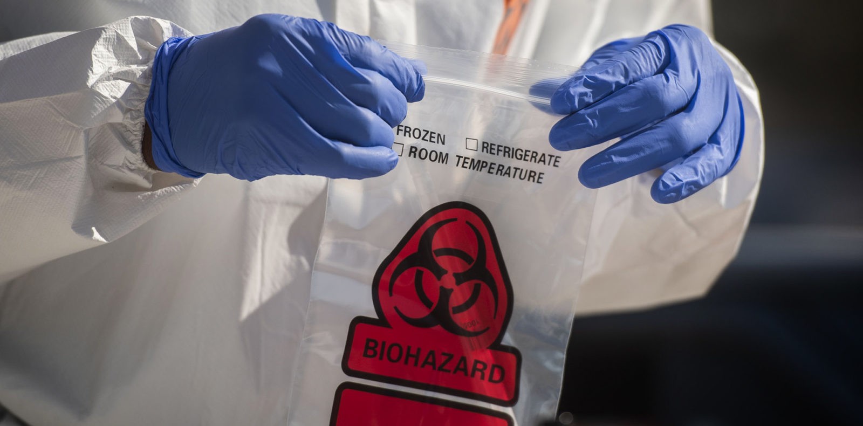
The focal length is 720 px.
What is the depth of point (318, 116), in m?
0.385
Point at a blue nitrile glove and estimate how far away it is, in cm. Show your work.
Location: (277, 100)
Edges: (145, 108), (422, 95)
Size in the image = sqrt((422 - 145)**2 + (108 - 95)**2) = 277 px
Real size ~ 14.9 cm
Distance from the camera = focal length * real size / size in the image = 720 * 14.9 / 277 = 38.7 cm
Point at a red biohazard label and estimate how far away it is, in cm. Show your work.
Location: (440, 312)
Edges: (430, 388), (456, 202)
Size in the image = sqrt((456 - 430)**2 + (388 - 202)**2) = 188 px
Real size ~ 11.2 cm
Distance from the camera = focal length * real size / size in the image = 720 * 11.2 / 188 = 42.9 cm
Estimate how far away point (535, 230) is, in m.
0.432
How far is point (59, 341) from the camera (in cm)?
47.3
